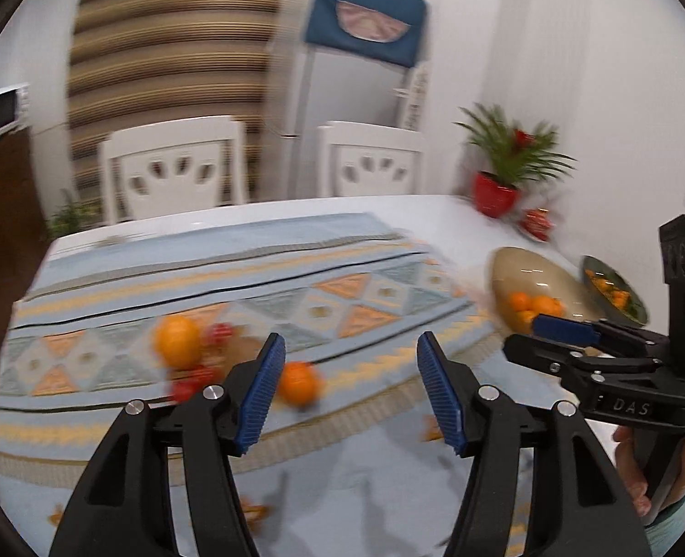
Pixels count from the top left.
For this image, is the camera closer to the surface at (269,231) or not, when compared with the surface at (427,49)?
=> Yes.
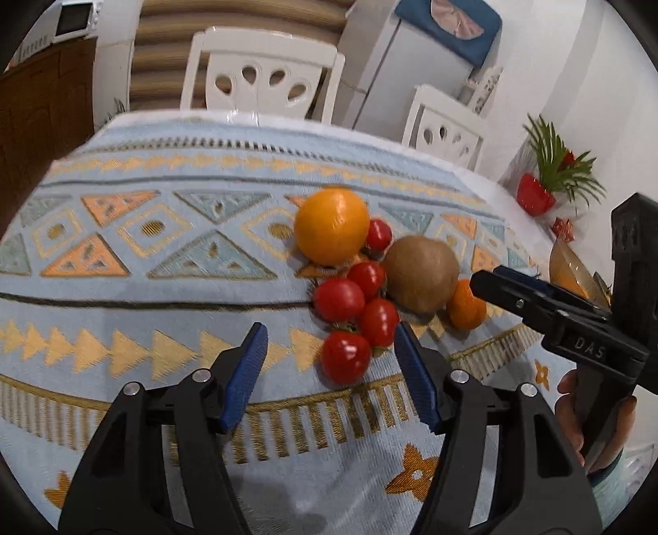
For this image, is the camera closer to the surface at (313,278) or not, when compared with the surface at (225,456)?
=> No.
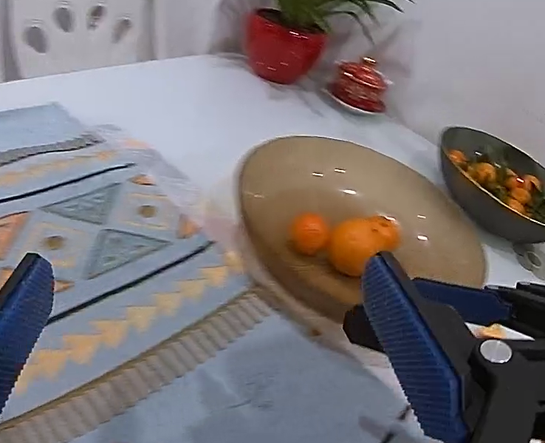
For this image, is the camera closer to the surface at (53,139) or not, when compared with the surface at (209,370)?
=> No.
